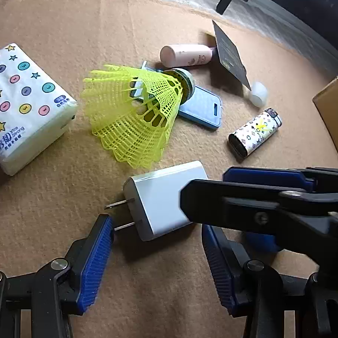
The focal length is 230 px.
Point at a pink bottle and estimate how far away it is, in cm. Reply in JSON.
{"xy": [187, 54], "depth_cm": 18.8}
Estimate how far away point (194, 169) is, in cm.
13.6
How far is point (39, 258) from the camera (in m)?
0.105
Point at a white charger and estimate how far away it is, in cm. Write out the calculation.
Position in the image: (157, 200)
Opposite edges: (148, 173), (172, 230)
Apparent size = sqrt((172 - 148)**2 + (230 - 173)**2) = 62 px
Actual size ~ 3.4 cm
Distance from the camera = focal length * actual size / apparent size = 230 * 3.4 / 62 = 12.6 cm
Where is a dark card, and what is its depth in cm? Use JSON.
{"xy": [229, 59], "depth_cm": 21.7}
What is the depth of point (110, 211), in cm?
13.1
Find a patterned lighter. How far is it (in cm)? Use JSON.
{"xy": [256, 135], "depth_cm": 18.8}
